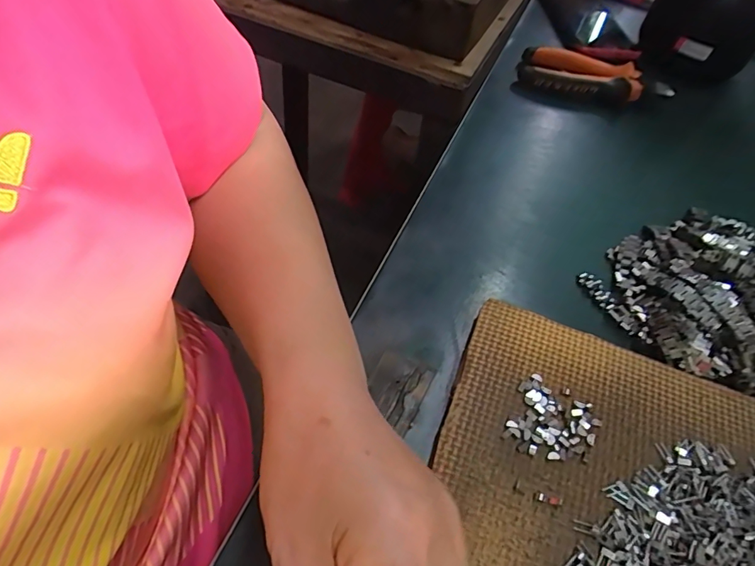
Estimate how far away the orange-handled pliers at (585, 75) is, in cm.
49.3
